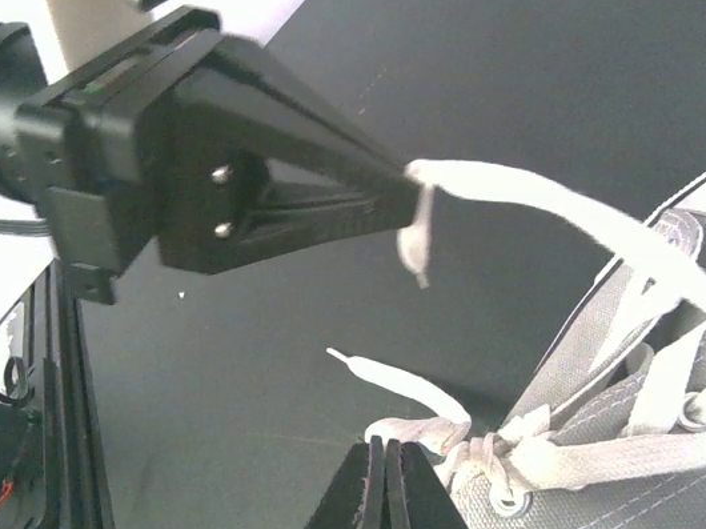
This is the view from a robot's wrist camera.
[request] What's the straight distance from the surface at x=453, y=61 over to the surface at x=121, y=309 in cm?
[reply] Around 35.5 cm, point to point.
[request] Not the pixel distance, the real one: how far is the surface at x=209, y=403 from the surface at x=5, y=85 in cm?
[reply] Best guess: 22.0 cm.
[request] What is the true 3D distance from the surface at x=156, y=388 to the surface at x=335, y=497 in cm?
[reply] Roughly 34.3 cm in a straight line.
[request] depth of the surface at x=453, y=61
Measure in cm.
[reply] It's about 36.0 cm away.
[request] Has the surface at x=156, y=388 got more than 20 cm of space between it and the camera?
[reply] Yes.
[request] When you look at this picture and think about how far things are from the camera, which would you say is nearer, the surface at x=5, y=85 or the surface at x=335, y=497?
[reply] Pretty sure it's the surface at x=335, y=497.
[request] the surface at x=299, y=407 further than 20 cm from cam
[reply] Yes.
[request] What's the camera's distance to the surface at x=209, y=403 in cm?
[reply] 32.9 cm or so.
